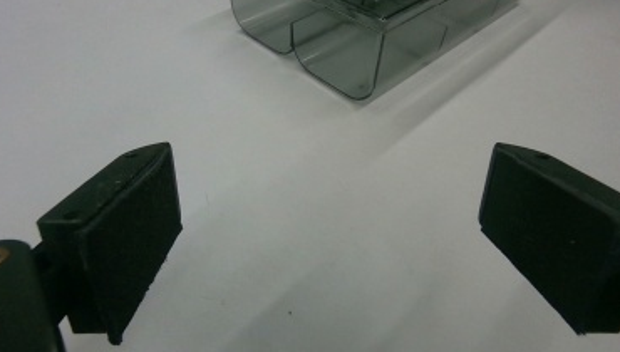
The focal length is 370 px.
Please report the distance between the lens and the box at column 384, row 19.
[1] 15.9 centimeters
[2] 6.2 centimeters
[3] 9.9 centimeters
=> [1] 15.9 centimeters
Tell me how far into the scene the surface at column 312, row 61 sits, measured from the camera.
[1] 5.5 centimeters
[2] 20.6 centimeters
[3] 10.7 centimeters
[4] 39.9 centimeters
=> [2] 20.6 centimeters
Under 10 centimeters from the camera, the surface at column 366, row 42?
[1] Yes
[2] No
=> [2] No
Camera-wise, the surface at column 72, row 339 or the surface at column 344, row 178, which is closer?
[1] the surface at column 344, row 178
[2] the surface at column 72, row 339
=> [2] the surface at column 72, row 339
